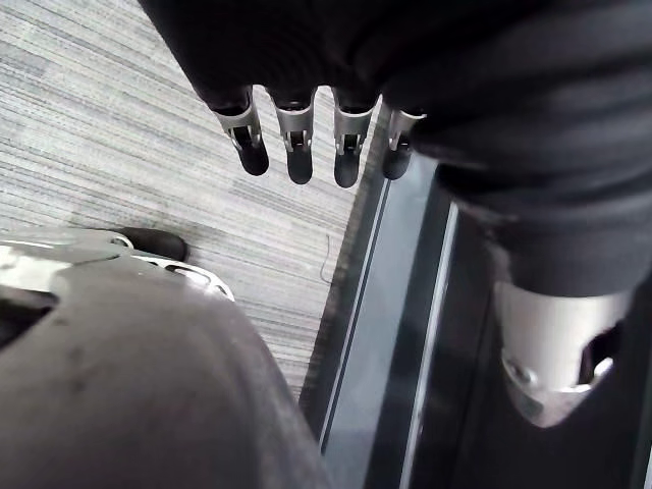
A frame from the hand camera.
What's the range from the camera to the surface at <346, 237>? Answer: About 70.4cm
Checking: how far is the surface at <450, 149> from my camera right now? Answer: About 6.6cm
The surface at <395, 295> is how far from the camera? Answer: About 59.1cm
